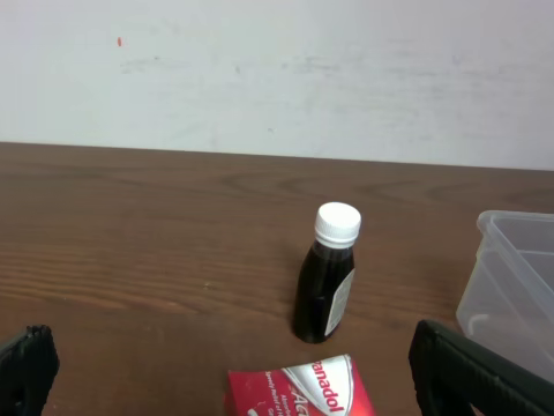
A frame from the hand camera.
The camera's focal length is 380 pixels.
Which sideways move, left or right, gets the gripper away from the bottle? left
Is the red packet within 20 inches of the gripper's fingertips by straight-line distance? Yes or no? yes
So in this frame, is the gripper off to the left or the right of the white cap at x=338, y=217? left
In the image, should the red packet move up or down to reach the bottle? up
Hey, if I nudge the gripper 3 inches forward, are the fingertips going to end up past the bottle? Yes or no? no
